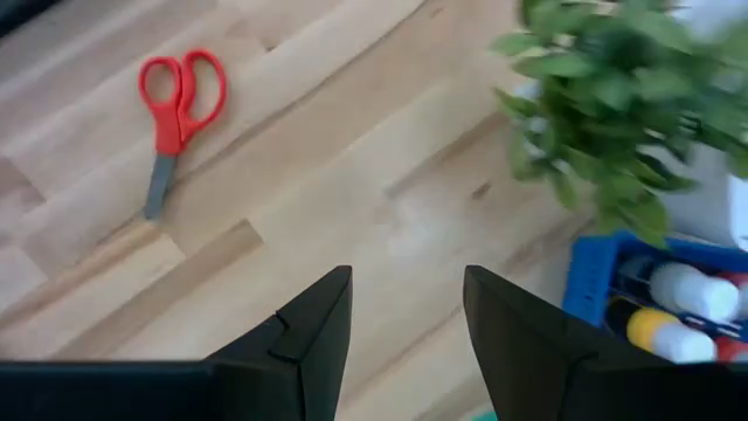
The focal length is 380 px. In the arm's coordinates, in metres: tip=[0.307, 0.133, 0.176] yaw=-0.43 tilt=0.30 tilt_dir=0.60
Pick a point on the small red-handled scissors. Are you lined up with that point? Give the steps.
Small red-handled scissors: pixel (173, 108)
Where the gripper would land: (352, 217)
Error right in the image: about -0.126 m
Error up in the image: about 0.080 m
Image right, in the arm's axes = (cos(yaw), sin(yaw)) = (cos(-0.43), sin(-0.43)) = (0.909, -0.417)
Image up, in the arm's axes = (-sin(yaw), cos(yaw)) = (0.417, 0.909)
Move = error right * image right + error up * image up = -0.126 * (0.909, -0.417) + 0.080 * (0.417, 0.909) = (-0.081, 0.125) m
Goal = tip + move = (0.307, 0.133) + (-0.081, 0.125) = (0.226, 0.258) m
Length of the move = sqrt((-0.081)^2 + 0.125^2) = 0.149 m
Lined up (within 0.02 m)? 0.149 >= 0.02, so no
